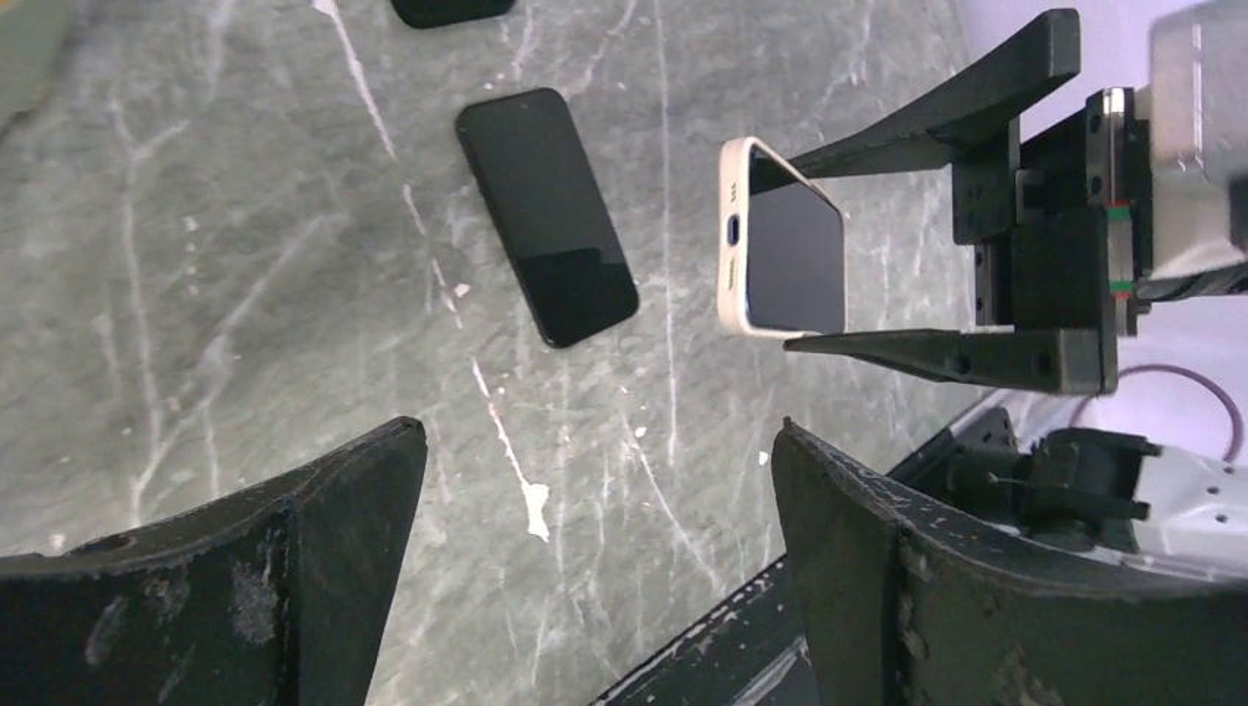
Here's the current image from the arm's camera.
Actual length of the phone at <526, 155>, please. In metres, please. ~0.146 metres
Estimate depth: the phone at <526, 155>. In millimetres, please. ~370 millimetres
